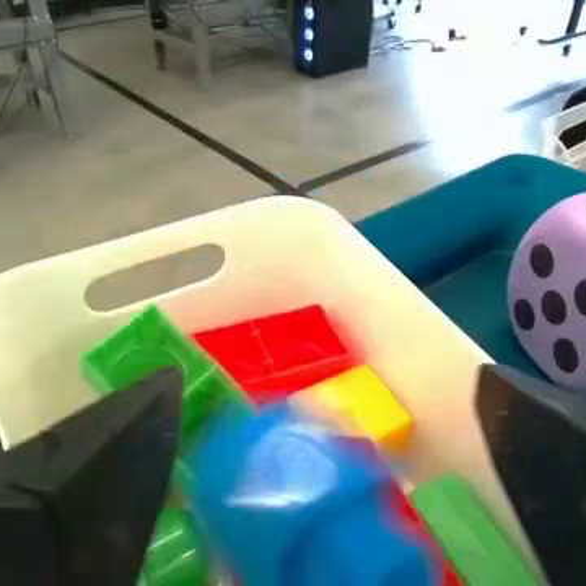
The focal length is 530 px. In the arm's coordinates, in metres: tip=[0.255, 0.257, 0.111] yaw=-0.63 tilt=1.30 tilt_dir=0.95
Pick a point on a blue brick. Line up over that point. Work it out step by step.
Blue brick: pixel (287, 490)
Where the gripper would land: (332, 529)
Gap right in the image ≈ -0.012 m
Gap up in the image ≈ 0.008 m
Image right, in the arm's axes = (cos(yaw), sin(yaw)) = (cos(-0.63), sin(-0.63)) = (0.808, -0.589)
Image up, in the arm's axes = (-sin(yaw), cos(yaw)) = (0.589, 0.808)
Move = gap right × image right + gap up × image up = -0.012 × (0.808, -0.589) + 0.008 × (0.589, 0.808) = (-0.005, 0.014) m
New position = tip + move = (0.255, 0.257) + (-0.005, 0.014) = (0.250, 0.271) m
Length of the move = √((-0.005)² + 0.014²) = 0.015 m
Lined up before the move (within 0.02 m)? 0.015 < 0.02, so yes
